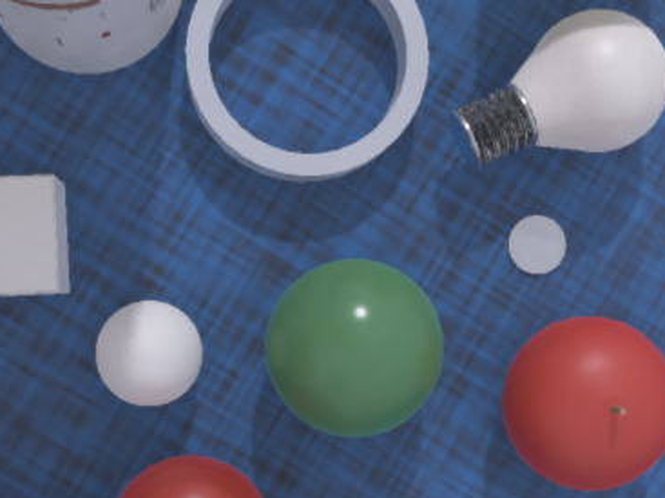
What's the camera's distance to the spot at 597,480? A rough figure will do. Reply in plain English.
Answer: I'd say 19 in.
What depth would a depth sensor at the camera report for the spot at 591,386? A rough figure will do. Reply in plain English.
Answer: 19 in or so.
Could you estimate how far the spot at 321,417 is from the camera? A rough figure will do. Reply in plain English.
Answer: Depth: 19 in.
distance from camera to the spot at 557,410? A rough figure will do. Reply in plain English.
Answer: It's roughly 19 in from the lens.
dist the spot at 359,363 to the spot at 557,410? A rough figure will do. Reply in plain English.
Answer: Close to 3 in.
